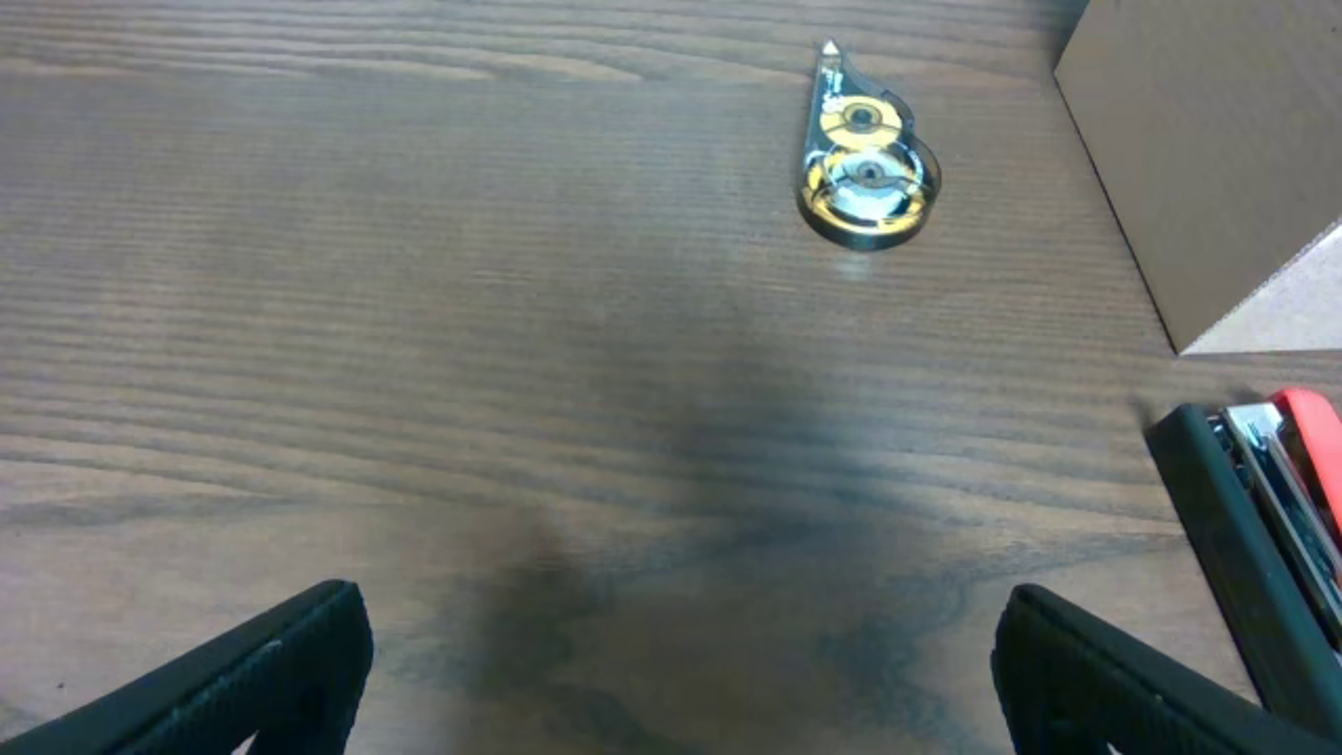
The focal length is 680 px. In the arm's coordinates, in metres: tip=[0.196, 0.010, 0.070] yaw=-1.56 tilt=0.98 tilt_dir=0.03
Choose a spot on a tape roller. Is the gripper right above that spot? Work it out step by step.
Tape roller: at (869, 166)
Going straight down, the gripper lands at: (678, 684)
Gap right in the picture ≈ 0.064 m
Gap up in the picture ≈ 0.160 m
Picture right, in the arm's axes = (cos(yaw), sin(yaw)) = (cos(-1.56), sin(-1.56)) = (0.011, -1.000)
Picture up, in the arm's axes = (-sin(yaw), cos(yaw)) = (1.000, 0.011)
Move = gap right * picture right + gap up * picture up = 0.064 * (0.011, -1.000) + 0.160 * (1.000, 0.011) = (0.161, -0.062) m
Goal = tip + move = (0.196, 0.010) + (0.161, -0.062) = (0.357, -0.052) m
Length of the move = sqrt(0.161^2 + (-0.062)^2) = 0.173 m
Lined up (within 0.02 m)? 0.173 >= 0.02, so no
